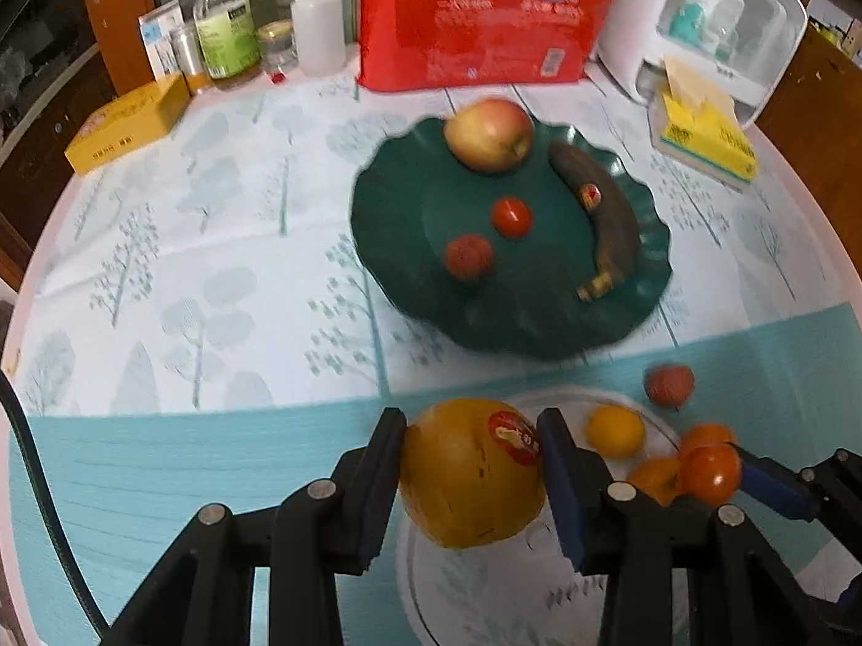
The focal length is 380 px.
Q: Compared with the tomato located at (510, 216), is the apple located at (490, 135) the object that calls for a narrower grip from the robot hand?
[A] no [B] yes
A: A
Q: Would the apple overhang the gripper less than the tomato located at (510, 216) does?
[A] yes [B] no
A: B
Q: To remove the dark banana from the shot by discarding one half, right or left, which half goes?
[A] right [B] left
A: A
